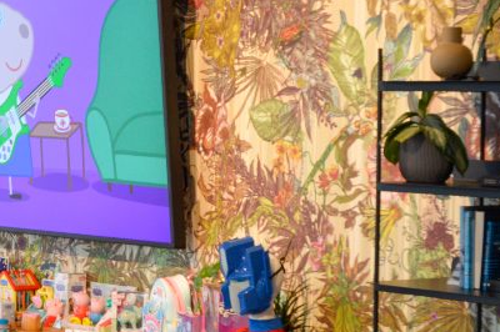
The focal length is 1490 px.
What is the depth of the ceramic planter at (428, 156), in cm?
425.0
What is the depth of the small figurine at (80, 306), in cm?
573.8
